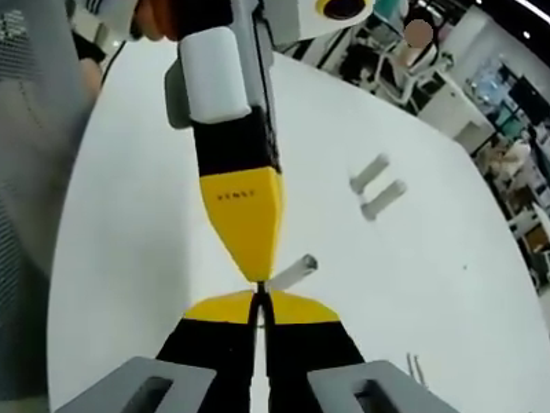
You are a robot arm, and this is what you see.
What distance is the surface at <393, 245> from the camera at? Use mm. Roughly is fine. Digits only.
371

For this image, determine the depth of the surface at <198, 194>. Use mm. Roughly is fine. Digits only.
261

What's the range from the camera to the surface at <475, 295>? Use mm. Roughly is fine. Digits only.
420

